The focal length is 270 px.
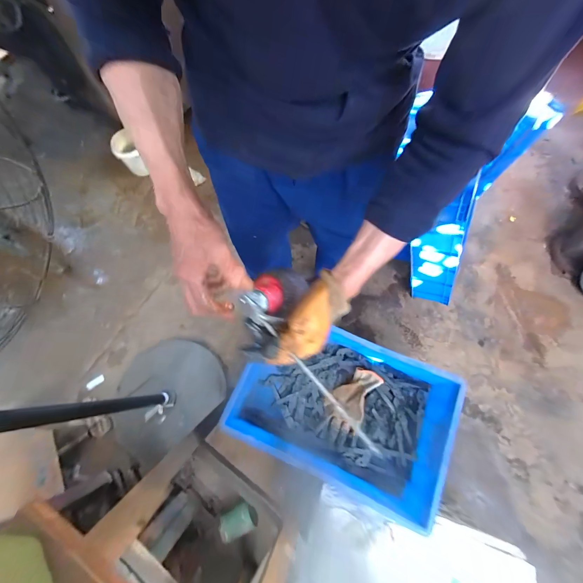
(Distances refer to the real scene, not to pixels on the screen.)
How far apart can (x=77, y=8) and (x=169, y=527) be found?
1.041 metres

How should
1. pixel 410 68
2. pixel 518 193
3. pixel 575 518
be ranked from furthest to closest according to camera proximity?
1. pixel 518 193
2. pixel 575 518
3. pixel 410 68

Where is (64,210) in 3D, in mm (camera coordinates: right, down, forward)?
(-1361, -486, 1587)

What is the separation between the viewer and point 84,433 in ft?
3.382

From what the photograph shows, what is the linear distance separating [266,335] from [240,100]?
302 mm

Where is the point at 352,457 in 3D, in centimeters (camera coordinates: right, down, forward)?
(16.7, 45.4, 72.6)

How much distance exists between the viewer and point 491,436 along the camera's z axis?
1021mm

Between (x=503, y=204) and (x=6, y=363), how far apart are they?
266.4 centimetres

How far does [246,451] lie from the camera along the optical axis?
3.431 feet

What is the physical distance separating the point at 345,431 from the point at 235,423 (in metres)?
0.296

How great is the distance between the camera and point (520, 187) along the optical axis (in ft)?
4.746

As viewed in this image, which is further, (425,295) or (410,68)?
(425,295)

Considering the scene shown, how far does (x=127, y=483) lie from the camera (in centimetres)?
96.7

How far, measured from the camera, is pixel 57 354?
1.140m

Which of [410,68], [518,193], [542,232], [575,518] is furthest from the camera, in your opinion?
[518,193]

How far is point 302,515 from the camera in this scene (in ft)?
2.276

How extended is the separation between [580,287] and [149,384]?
1.908m

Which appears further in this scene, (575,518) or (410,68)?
(575,518)

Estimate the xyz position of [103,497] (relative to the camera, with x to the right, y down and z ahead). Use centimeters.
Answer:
(-71.5, 78.3, 101.0)

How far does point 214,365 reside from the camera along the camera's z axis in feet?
3.631

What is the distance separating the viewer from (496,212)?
1427 mm

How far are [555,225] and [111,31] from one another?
192.2 centimetres

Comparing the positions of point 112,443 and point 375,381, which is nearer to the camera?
point 375,381
